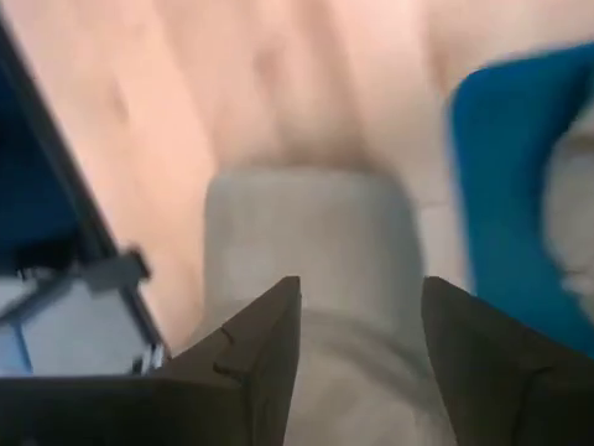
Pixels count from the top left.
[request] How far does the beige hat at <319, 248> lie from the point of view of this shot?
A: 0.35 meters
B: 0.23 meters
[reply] B
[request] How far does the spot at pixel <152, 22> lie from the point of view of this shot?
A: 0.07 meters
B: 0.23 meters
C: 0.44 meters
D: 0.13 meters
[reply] B
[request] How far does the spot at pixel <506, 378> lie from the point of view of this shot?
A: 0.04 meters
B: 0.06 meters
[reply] B
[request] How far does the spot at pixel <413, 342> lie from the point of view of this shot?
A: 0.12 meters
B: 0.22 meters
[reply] B
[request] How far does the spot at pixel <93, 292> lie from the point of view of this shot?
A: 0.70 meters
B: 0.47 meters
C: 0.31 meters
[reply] C
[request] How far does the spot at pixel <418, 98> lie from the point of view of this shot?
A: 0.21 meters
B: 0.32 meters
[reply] A
